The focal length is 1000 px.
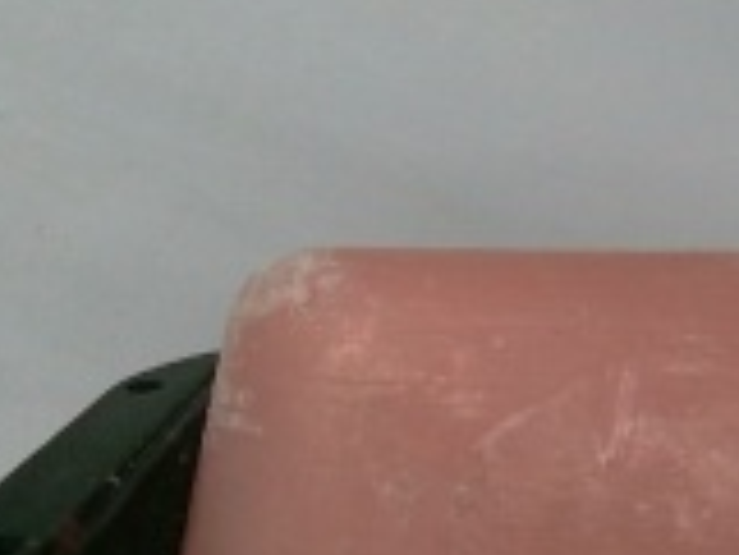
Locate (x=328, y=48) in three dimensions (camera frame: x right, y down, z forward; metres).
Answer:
(-0.005, -0.031, 0.141)

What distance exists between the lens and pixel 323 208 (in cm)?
12.7

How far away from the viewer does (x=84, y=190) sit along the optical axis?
13.4 centimetres

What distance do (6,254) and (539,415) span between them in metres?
0.082

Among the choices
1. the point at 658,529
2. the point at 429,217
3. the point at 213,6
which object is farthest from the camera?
the point at 213,6

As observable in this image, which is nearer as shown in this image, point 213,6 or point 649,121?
point 649,121

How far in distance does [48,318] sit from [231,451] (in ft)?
0.184

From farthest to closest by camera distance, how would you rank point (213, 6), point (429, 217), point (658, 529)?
point (213, 6)
point (429, 217)
point (658, 529)

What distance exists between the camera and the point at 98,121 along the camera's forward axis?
14.0 cm

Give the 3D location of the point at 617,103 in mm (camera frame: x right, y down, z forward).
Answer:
(32, -23, 128)

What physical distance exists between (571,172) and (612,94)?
0.014 m

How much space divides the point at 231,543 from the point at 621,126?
0.258ft

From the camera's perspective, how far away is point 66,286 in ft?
0.416

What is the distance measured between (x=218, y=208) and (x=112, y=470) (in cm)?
5.8

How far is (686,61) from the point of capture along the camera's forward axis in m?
0.130

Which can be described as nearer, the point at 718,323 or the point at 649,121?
the point at 718,323

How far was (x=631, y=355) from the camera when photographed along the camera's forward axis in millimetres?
72

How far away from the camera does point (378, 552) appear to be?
2.65 inches

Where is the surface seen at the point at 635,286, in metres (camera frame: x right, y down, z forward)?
(0.021, 0.001, 0.075)

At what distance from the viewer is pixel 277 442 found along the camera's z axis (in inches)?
2.92

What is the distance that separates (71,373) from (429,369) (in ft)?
0.194

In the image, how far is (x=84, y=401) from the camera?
0.387 ft
